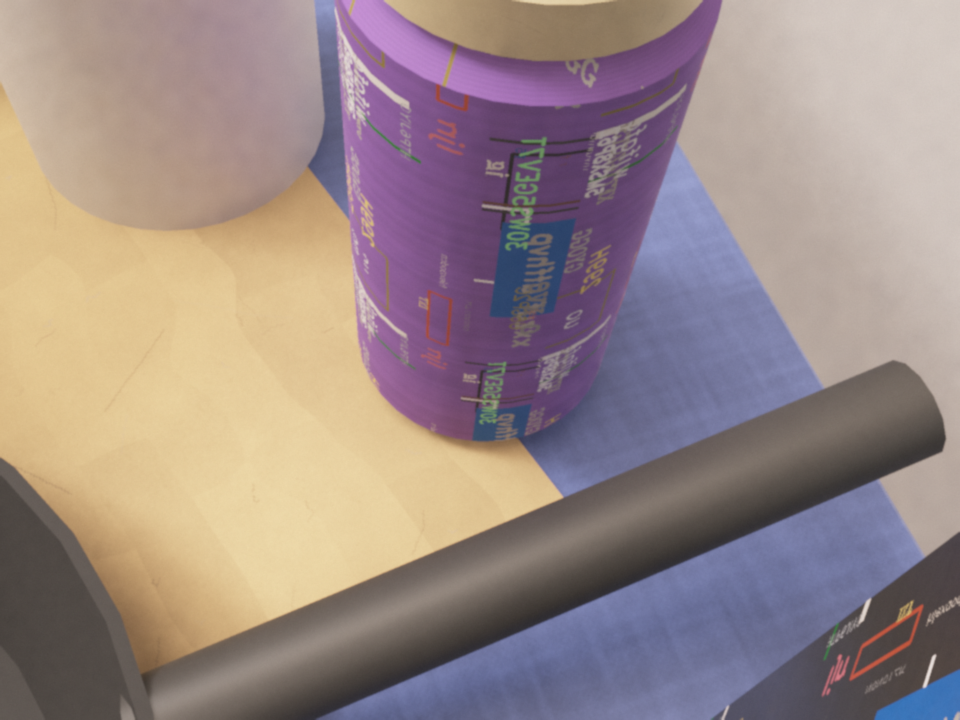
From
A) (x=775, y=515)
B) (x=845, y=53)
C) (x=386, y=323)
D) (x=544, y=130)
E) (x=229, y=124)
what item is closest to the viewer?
(x=544, y=130)

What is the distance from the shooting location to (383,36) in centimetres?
16.8

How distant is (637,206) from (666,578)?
10.7 centimetres

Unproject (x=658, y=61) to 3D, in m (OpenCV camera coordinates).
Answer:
(0.029, -0.049, 0.169)

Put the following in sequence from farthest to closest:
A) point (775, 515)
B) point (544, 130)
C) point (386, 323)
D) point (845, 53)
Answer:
1. point (845, 53)
2. point (386, 323)
3. point (775, 515)
4. point (544, 130)

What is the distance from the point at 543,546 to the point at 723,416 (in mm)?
106

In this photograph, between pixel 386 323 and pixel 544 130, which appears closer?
pixel 544 130

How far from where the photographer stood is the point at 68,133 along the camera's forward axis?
275 millimetres

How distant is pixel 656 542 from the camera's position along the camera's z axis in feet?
0.665

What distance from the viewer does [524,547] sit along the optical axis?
20.3 cm

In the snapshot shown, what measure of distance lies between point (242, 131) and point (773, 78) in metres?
0.640

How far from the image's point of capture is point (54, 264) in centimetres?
29.8

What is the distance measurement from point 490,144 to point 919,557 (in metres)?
0.175

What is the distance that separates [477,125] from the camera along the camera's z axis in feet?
0.558

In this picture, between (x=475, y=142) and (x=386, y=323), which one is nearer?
(x=475, y=142)

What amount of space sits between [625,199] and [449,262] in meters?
0.037

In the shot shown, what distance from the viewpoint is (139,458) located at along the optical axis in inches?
10.62

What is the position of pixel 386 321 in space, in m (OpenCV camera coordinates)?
(-0.022, -0.009, 0.241)

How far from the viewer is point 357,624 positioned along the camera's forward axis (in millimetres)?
199

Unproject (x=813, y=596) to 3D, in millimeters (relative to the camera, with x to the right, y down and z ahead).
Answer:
(86, 61, 264)

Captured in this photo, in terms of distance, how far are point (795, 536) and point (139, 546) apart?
170 millimetres

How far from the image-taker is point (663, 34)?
165 mm
